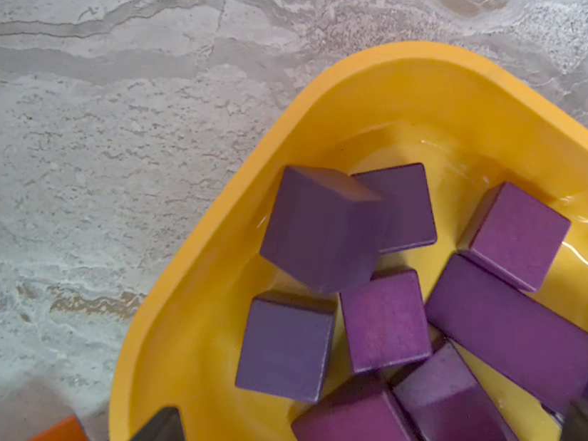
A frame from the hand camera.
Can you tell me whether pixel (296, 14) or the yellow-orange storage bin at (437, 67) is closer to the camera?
The yellow-orange storage bin at (437, 67), by the look of it.
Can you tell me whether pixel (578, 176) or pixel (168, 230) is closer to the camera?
Pixel (578, 176), by the look of it.
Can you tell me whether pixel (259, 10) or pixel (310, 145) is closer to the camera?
Pixel (310, 145), by the look of it.
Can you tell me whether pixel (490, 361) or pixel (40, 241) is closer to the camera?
Pixel (490, 361), by the look of it.
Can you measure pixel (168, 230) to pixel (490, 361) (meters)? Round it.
Approximately 0.14 meters.
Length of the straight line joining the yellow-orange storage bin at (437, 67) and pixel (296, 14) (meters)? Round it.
About 0.09 meters.
